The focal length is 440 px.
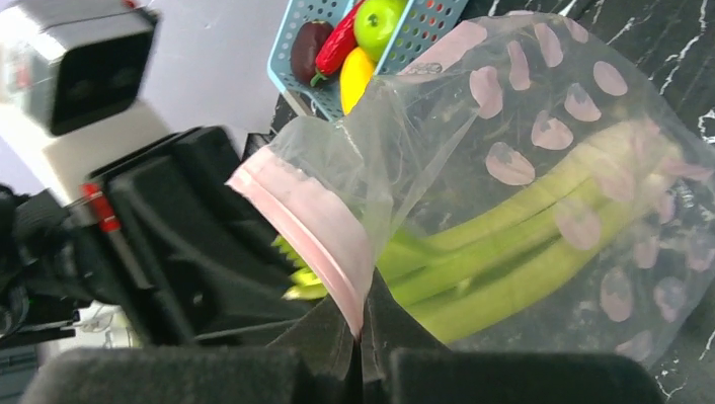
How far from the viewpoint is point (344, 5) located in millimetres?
611

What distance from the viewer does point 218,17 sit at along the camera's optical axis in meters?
0.68

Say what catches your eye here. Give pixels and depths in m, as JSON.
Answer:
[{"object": "red chili", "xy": [345, 36], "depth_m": 0.536}, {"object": "green-and-white leek", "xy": [501, 260], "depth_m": 0.194}, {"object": "yellow fruit", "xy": [356, 73], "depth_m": 0.532}, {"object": "green apple", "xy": [381, 17], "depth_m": 0.470}]

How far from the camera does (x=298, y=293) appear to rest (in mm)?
179

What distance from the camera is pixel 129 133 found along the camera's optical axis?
188 millimetres

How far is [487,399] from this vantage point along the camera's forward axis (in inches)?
1.21

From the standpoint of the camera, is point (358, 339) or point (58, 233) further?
point (58, 233)

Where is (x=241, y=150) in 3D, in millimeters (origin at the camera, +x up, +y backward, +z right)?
(97, -839, -219)

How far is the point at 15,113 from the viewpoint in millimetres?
161

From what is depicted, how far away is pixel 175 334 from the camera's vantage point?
0.624ft

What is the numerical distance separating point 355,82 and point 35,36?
1.350ft

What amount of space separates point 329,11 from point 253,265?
51.5 cm

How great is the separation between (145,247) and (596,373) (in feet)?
0.56

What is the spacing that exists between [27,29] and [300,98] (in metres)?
0.45

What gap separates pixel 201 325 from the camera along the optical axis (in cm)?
18.8

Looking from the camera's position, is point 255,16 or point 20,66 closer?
point 20,66

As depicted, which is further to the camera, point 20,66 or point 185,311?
point 185,311

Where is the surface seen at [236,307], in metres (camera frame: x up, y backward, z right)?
(-0.045, -0.189, -0.052)
